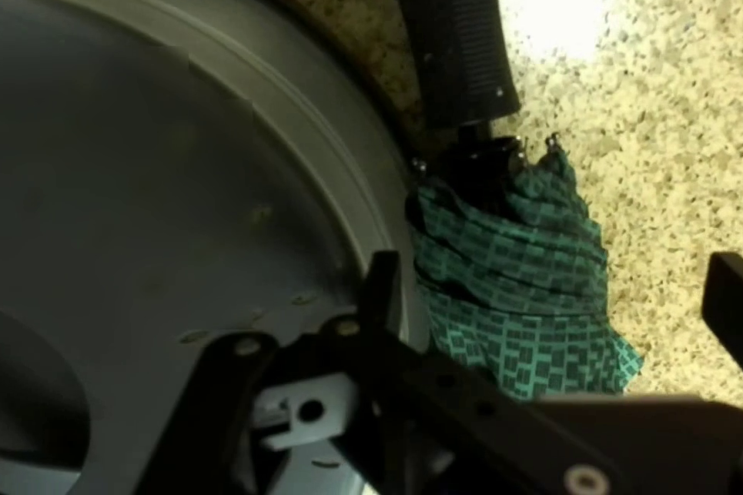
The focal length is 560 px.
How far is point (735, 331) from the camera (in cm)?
14.5
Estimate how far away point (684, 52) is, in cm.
22.1
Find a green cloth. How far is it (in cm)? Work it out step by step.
Pixel: (513, 274)
Opposite edges: (429, 311), (607, 263)
Span in the image = √((607 - 429)² + (311 - 263)²) = 184 px
True span ≈ 6.4 cm
Distance from the camera = focal length · true span / span in the image = 560 · 6.4 / 184 = 19.5 cm
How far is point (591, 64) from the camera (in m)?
0.219
